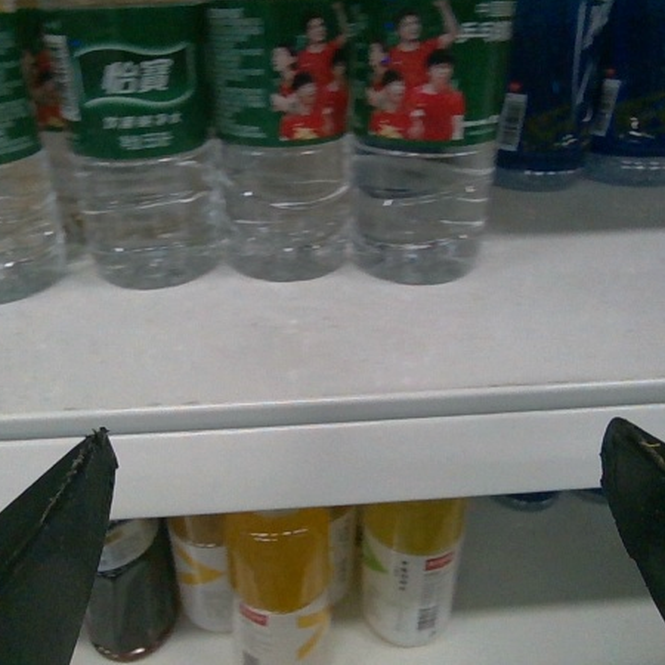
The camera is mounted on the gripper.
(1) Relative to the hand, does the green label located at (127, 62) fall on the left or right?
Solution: left
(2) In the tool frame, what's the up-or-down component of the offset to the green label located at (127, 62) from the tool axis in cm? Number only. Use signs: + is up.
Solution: +4.4
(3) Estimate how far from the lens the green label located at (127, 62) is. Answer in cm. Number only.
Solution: 21.5
